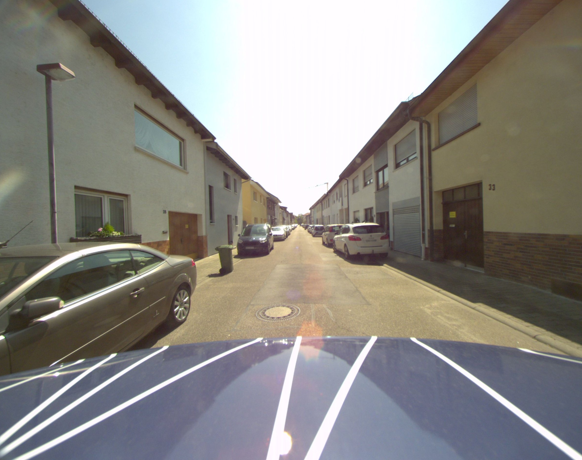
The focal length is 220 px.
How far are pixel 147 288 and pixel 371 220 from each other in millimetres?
13519

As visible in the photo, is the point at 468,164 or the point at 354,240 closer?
the point at 468,164

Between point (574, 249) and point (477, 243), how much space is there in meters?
2.56

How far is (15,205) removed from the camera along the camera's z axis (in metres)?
4.01

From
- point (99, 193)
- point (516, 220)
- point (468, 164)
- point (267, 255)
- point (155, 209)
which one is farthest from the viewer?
point (267, 255)

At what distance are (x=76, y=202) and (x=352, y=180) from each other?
18.2 meters

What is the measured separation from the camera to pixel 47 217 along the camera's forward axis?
13.9 ft

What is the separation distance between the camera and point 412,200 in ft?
30.2

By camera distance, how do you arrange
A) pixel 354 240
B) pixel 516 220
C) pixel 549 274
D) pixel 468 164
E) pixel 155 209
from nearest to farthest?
pixel 549 274
pixel 516 220
pixel 468 164
pixel 155 209
pixel 354 240

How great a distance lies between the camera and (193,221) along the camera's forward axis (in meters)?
10.8

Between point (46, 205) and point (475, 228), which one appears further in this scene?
point (475, 228)

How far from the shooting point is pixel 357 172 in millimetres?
17835

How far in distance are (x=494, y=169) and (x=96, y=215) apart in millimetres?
9949

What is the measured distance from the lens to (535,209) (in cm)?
437

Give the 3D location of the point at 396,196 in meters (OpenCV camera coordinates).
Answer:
(5.27, -1.65, 10.79)

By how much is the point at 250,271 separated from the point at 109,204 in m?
4.58

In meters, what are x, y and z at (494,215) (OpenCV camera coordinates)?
(5.10, -0.36, 5.32)

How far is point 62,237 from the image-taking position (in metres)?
4.75

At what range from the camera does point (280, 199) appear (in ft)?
148

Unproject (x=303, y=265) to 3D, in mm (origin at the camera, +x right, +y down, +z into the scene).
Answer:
(544, 1441, 9010)

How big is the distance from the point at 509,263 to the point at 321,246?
11.9 m

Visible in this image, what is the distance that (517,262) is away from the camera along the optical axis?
190 inches

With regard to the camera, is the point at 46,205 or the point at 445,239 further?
the point at 445,239
